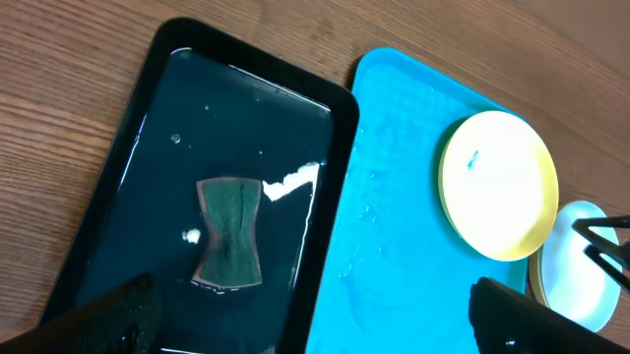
camera depth of pixel <566, 323>: 6.6 cm
farther object (pixel <229, 113> | pixel <473, 183>): pixel <473, 183>
camera depth of pixel <170, 209>: 26.6 cm
pixel <588, 208> depth estimate: 47.9 cm
est. distance pixel <597, 316> to pixel <170, 209>: 58.8 cm
